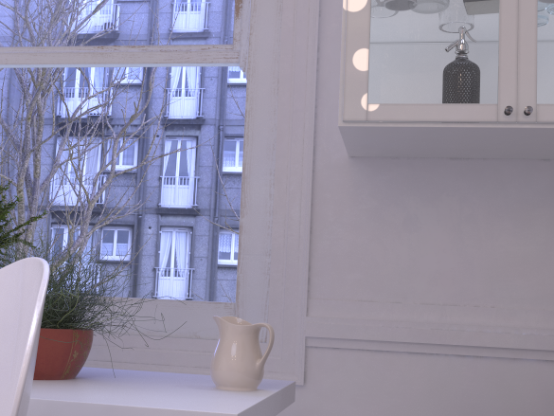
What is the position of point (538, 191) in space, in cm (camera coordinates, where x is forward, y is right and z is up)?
(232, 71, 4)

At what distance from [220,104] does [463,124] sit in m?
4.13

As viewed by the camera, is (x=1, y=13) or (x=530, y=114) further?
(x=1, y=13)

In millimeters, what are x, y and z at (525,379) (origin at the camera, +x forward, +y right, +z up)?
(2259, 658, -455)

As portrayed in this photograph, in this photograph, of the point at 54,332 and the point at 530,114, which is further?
the point at 530,114

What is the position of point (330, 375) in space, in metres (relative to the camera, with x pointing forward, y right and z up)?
(2.33, 0.15, -0.46)

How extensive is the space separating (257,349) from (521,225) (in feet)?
3.05

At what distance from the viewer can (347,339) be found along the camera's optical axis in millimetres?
2323

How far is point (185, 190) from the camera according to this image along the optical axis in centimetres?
594

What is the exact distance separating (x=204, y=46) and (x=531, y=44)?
3.54ft

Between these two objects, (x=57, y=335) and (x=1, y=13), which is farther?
(x=1, y=13)

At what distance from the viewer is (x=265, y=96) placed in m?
2.50

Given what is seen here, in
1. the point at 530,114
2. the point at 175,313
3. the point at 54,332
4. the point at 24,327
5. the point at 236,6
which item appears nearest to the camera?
the point at 24,327

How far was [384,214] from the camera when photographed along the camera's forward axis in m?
2.37

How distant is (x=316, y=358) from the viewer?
7.70ft

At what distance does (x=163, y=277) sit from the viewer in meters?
5.88

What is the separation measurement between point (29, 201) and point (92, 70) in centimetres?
204

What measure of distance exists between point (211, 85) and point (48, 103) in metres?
1.24

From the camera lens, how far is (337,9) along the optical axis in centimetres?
247

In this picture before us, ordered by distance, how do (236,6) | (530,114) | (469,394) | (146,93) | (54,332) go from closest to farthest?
1. (54,332)
2. (530,114)
3. (469,394)
4. (236,6)
5. (146,93)

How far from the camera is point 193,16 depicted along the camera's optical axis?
2.69 meters

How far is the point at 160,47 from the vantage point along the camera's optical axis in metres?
2.69

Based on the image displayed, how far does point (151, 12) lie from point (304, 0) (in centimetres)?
54
